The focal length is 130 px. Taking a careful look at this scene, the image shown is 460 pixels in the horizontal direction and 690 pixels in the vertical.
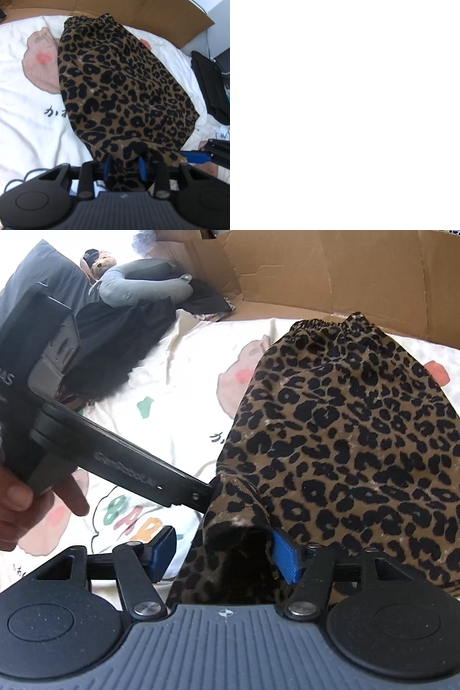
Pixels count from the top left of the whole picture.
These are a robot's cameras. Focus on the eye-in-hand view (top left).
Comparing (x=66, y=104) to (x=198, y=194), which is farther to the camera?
(x=66, y=104)

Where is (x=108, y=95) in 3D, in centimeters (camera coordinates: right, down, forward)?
(-1.2, -3.6, 23.7)

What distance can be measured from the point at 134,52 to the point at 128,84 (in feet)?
0.372

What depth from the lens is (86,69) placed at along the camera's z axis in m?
0.231

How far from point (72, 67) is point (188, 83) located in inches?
14.93

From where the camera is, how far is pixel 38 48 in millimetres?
216

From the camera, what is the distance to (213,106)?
14.79 inches

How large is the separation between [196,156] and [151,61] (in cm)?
26.5

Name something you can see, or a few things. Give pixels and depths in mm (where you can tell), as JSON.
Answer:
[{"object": "black garment", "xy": [210, 88]}, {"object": "leopard-print skirt", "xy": [125, 88], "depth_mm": 259}, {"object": "white printed bedsheet", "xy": [19, 115], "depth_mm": 170}]

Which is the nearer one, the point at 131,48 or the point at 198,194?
the point at 198,194

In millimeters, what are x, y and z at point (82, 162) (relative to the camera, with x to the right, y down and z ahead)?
(-53, 76, 199)

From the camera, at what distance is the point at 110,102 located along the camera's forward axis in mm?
235

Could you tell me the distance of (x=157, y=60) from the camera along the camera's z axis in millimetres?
331

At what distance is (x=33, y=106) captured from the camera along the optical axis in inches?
7.43

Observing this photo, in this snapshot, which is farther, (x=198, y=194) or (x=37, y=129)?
(x=37, y=129)

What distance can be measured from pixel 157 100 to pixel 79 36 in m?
0.229

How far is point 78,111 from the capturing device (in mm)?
202

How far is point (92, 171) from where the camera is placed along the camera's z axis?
85mm
